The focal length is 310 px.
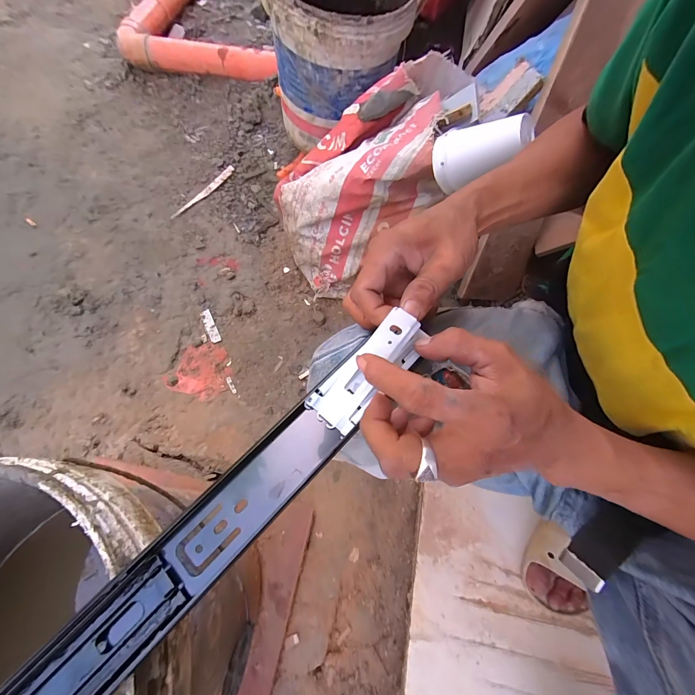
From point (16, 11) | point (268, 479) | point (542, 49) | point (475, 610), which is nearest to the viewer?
point (268, 479)

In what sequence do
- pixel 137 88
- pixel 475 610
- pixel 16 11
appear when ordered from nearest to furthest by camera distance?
pixel 475 610 < pixel 137 88 < pixel 16 11

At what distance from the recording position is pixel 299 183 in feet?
1.919

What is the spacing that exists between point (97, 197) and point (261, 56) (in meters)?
0.625

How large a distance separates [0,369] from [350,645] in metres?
0.868

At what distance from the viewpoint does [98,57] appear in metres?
1.123

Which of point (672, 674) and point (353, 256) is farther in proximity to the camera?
point (353, 256)

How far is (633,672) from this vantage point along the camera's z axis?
233 mm

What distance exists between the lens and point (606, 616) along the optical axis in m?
0.266

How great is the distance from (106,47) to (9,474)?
1.655 m

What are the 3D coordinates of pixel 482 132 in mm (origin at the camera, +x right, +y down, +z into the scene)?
(173, -276, 404)

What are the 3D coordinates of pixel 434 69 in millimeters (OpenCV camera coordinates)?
(148, -472, 535)

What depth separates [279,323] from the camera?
699 mm

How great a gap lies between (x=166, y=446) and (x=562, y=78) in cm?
83.6

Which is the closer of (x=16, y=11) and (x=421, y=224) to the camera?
(x=421, y=224)

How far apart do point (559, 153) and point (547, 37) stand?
403mm

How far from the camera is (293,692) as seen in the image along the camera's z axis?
1.370ft

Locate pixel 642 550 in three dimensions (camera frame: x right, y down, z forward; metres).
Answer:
(0.243, 0.167, 0.260)

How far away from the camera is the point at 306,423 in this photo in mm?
225

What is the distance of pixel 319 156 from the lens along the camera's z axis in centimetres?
62.4

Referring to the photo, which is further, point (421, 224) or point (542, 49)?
point (542, 49)

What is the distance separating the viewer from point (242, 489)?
0.673ft

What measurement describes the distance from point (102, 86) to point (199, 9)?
1.558 feet
